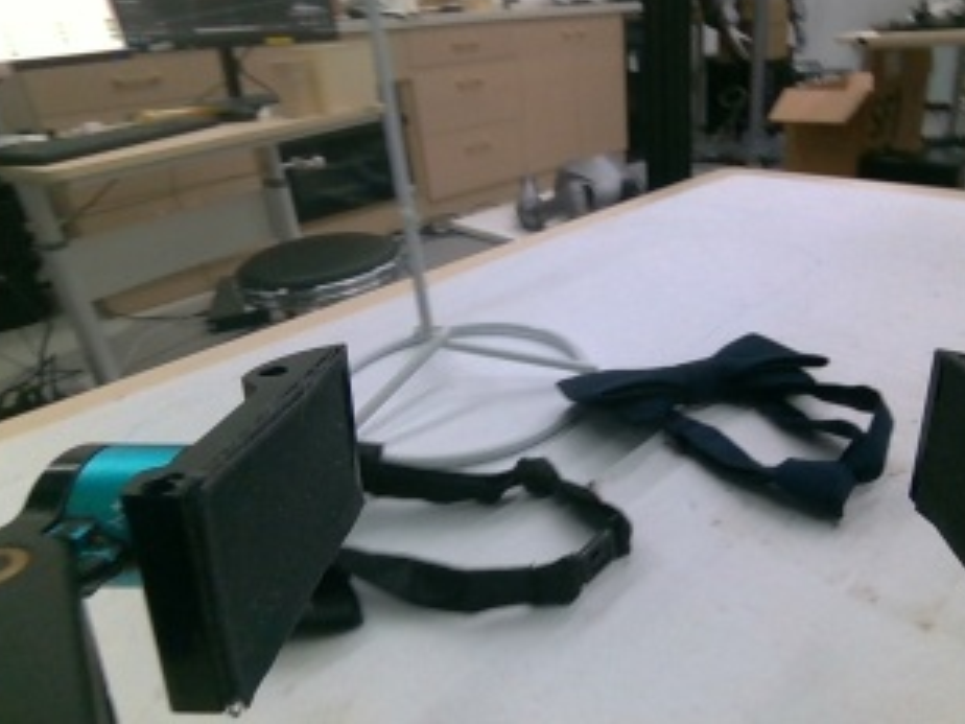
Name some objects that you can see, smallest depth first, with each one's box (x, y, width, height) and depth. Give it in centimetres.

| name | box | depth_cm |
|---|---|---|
| black strap | [307, 445, 326, 182] | 21.0 |
| navy bow tie | [558, 335, 335, 182] | 30.5 |
| black round stool | [235, 232, 166, 85] | 122.3 |
| cardboard box | [244, 34, 135, 82] | 150.5 |
| cardboard box | [771, 50, 160, 126] | 209.4 |
| wooden drawer cabinet | [395, 16, 232, 197] | 301.0 |

